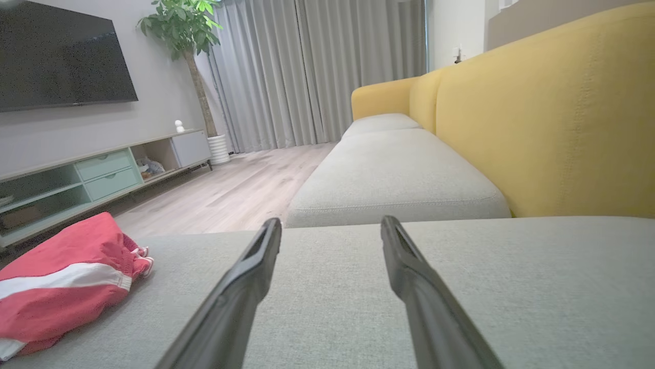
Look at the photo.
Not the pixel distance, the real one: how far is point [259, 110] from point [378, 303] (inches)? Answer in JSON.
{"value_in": 153.6}
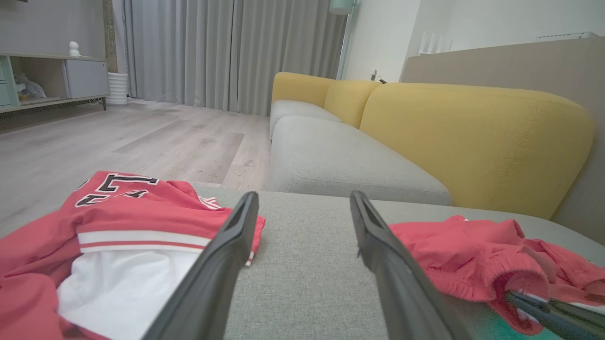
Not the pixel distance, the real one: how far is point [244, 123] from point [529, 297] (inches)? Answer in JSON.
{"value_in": 112.3}
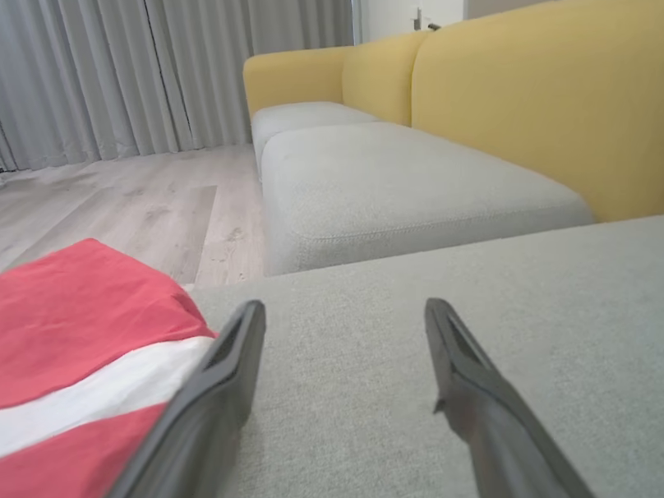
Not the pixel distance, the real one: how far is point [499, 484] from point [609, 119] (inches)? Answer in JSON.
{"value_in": 33.2}
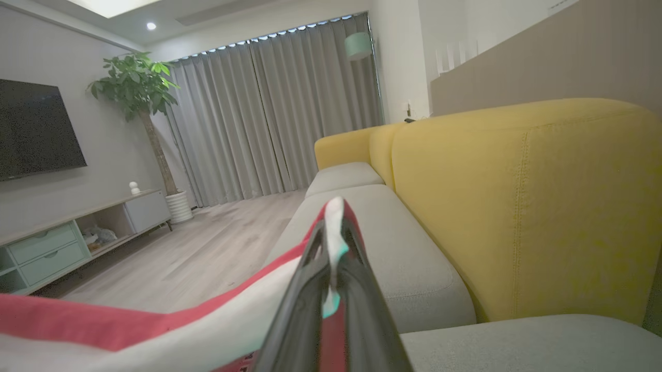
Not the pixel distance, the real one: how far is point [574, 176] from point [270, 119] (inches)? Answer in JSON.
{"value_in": 137.9}
